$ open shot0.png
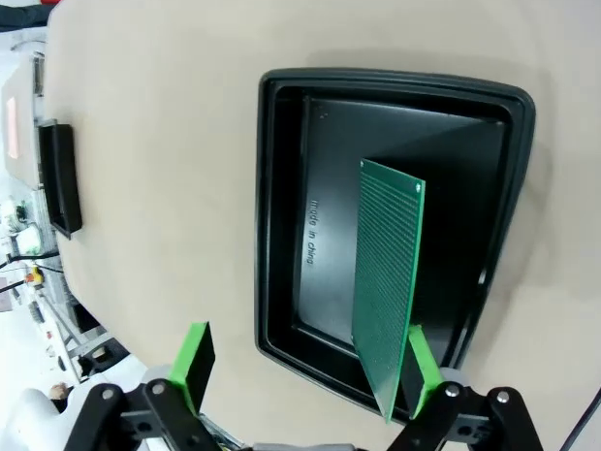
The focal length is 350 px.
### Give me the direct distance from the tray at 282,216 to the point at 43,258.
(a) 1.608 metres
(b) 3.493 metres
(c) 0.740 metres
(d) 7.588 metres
(a) 1.608 metres

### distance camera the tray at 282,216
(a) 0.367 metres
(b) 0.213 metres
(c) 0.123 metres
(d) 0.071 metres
(b) 0.213 metres

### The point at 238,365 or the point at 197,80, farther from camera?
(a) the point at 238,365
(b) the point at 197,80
(a) the point at 238,365

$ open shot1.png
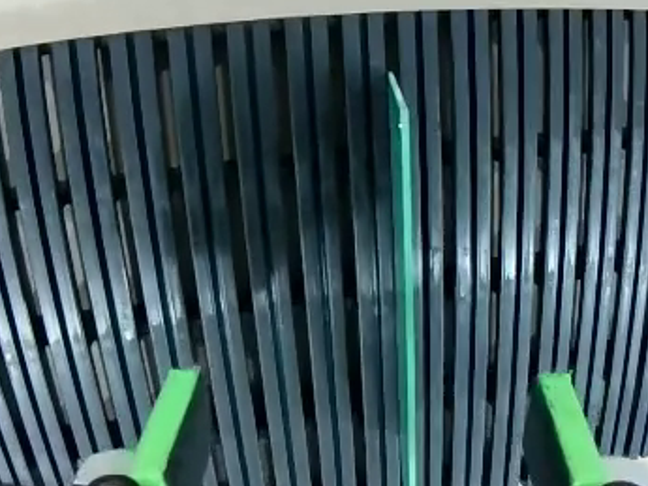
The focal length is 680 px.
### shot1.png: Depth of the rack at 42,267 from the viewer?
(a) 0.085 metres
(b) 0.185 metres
(b) 0.185 metres

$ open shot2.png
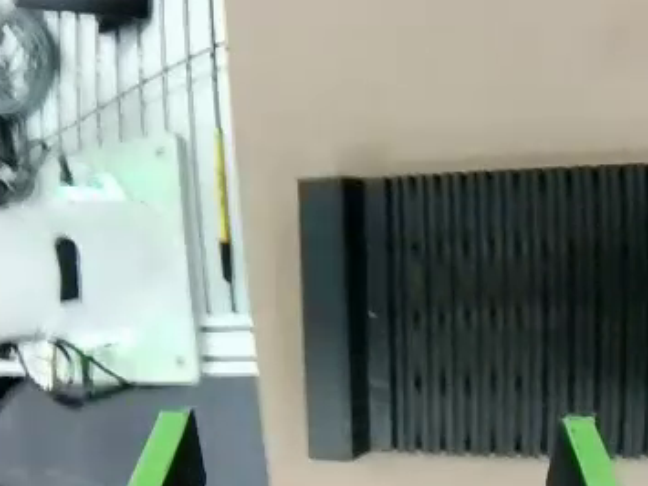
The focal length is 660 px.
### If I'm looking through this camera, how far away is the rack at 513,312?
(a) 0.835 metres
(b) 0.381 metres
(b) 0.381 metres

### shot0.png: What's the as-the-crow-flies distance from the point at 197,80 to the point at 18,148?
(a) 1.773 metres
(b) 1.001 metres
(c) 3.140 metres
(a) 1.773 metres

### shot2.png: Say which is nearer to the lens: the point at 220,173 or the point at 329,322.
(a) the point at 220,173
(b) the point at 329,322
(b) the point at 329,322

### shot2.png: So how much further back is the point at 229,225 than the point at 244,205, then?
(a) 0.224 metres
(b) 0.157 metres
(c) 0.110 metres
(b) 0.157 metres

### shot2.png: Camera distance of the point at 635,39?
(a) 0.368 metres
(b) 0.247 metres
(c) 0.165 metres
(a) 0.368 metres

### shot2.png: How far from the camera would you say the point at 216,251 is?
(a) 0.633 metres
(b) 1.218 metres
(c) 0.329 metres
(a) 0.633 metres

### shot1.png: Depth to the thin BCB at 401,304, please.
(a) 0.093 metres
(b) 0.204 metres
(b) 0.204 metres

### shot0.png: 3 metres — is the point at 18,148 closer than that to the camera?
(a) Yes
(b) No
(a) Yes

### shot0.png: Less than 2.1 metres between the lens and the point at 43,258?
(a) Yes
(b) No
(a) Yes

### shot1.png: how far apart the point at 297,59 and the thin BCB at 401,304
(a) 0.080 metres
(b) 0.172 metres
(a) 0.080 metres

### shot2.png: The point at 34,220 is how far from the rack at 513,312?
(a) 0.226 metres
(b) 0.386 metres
(b) 0.386 metres

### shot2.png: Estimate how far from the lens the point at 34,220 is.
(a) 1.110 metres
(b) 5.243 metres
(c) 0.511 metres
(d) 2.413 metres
(c) 0.511 metres

